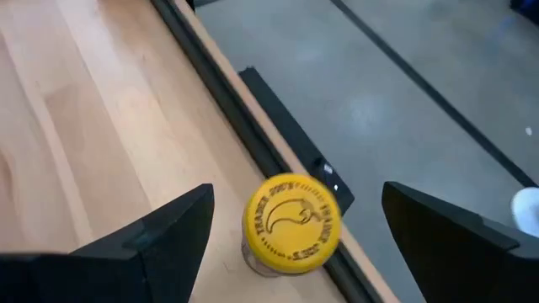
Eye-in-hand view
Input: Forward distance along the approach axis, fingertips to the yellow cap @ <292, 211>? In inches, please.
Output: 0.9
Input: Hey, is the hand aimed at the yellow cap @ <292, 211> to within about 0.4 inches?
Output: no
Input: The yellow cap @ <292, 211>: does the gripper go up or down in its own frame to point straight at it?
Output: down
